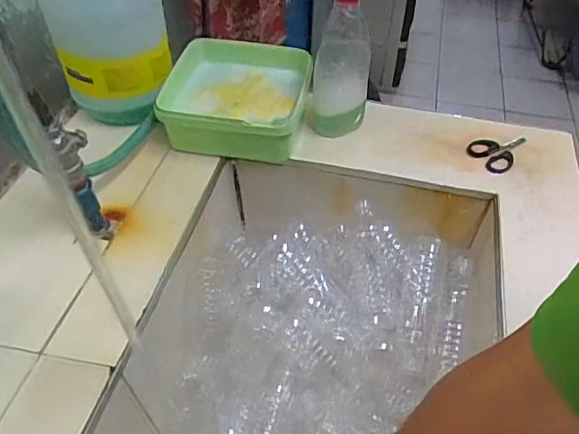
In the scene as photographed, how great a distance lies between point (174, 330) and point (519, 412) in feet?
1.534

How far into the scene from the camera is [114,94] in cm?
72.8

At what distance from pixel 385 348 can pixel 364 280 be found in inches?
3.86

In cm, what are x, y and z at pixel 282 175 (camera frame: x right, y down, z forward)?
(-0.6, -5.9, 75.5)

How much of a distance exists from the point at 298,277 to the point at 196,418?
219mm

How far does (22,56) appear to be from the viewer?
72.1 cm

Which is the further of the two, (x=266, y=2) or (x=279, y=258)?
(x=266, y=2)

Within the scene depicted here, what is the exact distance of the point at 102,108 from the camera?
752 millimetres

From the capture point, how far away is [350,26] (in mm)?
669

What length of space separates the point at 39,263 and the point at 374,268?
1.319 ft

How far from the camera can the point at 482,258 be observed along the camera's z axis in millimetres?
676

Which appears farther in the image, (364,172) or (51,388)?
(364,172)

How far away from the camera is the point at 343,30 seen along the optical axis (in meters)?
0.689

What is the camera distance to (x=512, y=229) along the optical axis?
0.636 m

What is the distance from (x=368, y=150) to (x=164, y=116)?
11.03 inches

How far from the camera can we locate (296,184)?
765 mm

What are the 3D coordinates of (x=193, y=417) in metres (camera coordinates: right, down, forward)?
(-0.118, 0.253, 0.662)

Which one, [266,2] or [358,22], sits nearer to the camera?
[358,22]

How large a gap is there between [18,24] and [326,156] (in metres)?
0.414

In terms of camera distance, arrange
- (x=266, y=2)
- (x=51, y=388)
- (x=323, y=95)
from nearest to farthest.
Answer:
(x=51, y=388) < (x=323, y=95) < (x=266, y=2)

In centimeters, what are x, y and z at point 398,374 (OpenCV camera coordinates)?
(14.6, 20.8, 66.2)

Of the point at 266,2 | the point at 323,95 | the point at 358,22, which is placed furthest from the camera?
the point at 266,2

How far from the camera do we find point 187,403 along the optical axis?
0.664 meters
